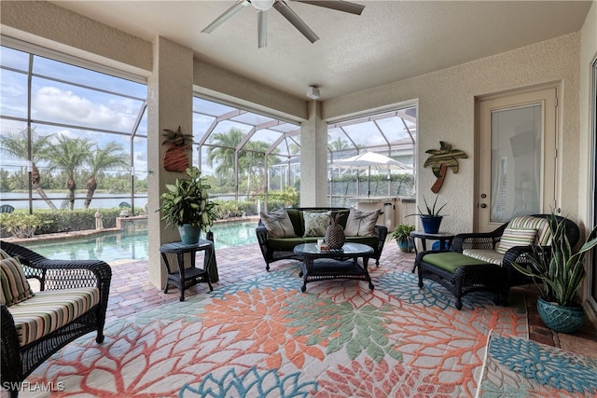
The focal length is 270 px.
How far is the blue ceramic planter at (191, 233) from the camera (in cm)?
320.5
